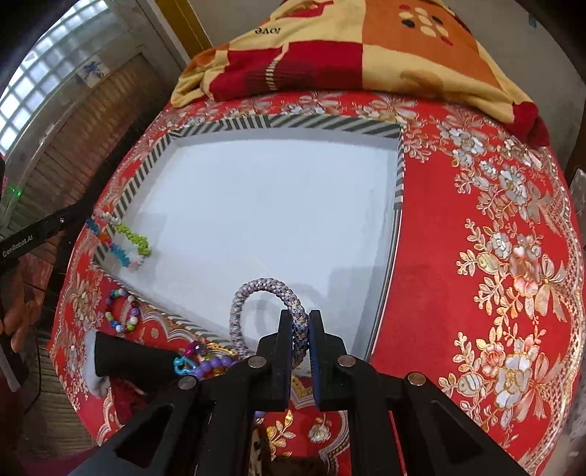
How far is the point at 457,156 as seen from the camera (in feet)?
0.61

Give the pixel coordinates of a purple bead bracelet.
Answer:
(212, 364)

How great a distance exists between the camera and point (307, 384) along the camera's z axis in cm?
14.9

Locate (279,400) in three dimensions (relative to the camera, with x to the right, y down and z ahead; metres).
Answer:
(-0.005, 0.048, 0.066)

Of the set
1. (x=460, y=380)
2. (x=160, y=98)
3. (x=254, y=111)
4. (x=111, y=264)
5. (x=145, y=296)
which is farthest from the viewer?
(x=160, y=98)

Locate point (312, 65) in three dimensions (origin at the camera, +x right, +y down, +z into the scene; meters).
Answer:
(0.025, -0.286, 0.240)

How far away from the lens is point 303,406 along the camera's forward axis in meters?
0.14

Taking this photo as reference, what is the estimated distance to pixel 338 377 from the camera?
7.4 cm

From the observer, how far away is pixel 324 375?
75mm

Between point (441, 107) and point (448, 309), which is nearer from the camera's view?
point (448, 309)

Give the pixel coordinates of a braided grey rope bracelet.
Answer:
(253, 293)

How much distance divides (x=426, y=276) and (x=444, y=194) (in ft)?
0.29

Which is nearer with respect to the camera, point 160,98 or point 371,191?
point 371,191

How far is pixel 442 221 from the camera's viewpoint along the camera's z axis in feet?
0.55

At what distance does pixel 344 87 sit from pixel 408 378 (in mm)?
357

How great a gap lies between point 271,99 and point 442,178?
0.917 ft

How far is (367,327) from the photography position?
153mm

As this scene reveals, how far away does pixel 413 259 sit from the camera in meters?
0.16

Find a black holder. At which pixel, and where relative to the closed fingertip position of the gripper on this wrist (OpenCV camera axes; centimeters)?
[132, 360], offset (-15.2, 5.7, 2.5)

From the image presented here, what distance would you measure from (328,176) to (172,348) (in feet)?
0.74
